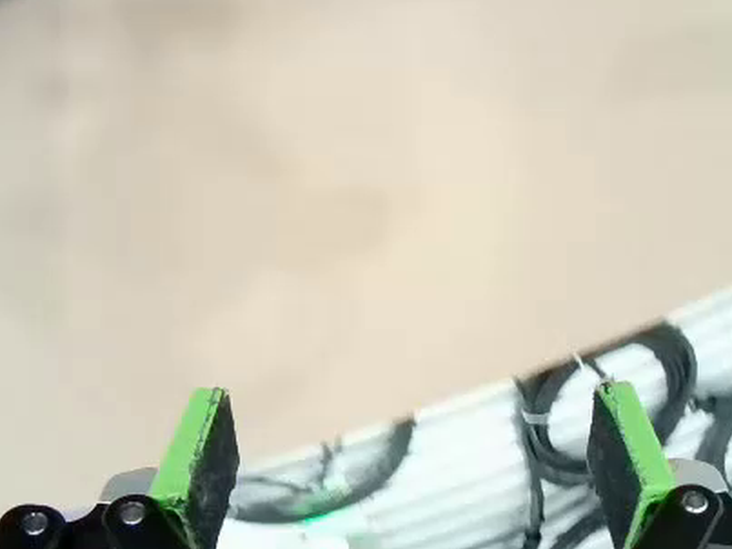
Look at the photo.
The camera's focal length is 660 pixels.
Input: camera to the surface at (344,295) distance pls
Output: 34.5 cm
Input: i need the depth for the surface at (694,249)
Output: 36.4 cm
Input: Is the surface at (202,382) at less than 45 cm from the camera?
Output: yes
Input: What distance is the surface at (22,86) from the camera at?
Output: 28.3 cm
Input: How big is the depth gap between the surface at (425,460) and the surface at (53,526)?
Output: 48.2 cm
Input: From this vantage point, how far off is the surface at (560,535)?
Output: 60.8 cm
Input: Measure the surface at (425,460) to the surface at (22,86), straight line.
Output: 45.0 cm
